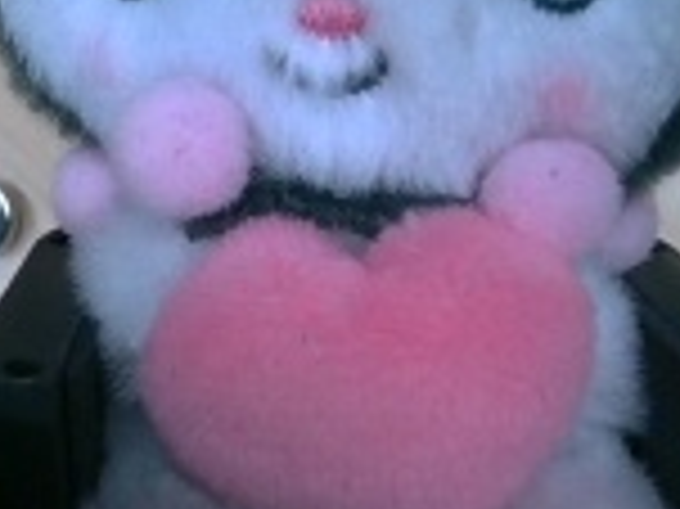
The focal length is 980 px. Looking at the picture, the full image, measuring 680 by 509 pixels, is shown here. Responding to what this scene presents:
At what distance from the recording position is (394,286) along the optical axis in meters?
0.075

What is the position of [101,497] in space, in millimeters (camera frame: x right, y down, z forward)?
(-20, 20, 81)

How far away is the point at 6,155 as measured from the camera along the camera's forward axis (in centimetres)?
23.7

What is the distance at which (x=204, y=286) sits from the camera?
3.01 inches

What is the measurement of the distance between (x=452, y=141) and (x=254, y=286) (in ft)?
0.063

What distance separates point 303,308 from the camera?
0.074m

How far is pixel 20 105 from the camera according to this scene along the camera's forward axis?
237 millimetres

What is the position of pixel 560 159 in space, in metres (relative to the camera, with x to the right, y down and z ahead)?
(0.017, -0.007, 0.078)

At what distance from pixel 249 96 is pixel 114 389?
0.029 metres

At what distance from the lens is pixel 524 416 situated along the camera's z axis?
75 millimetres

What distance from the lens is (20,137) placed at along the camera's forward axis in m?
0.237

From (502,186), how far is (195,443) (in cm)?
3.1

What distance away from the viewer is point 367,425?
0.239 ft

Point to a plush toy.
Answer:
(371, 231)
